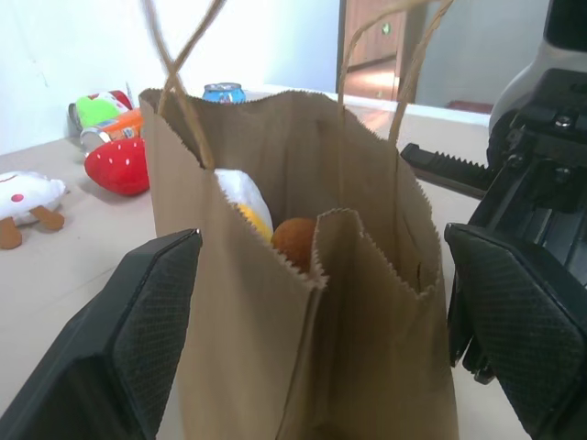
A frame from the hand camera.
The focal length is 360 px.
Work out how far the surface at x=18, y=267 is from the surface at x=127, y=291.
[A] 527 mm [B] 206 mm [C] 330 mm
[C] 330 mm
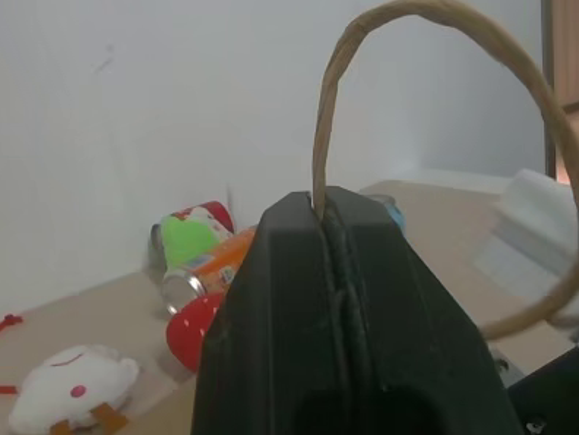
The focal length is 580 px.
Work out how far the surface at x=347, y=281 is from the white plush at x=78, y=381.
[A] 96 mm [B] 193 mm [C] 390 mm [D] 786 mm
[C] 390 mm
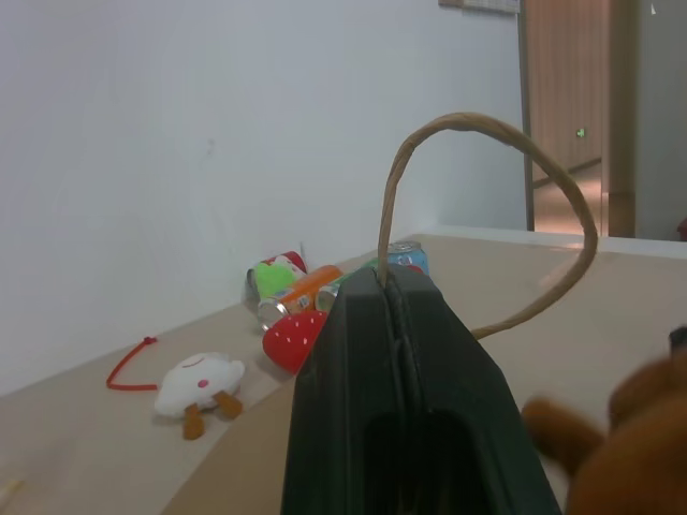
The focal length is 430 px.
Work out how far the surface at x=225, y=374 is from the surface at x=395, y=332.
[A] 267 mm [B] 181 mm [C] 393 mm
[C] 393 mm
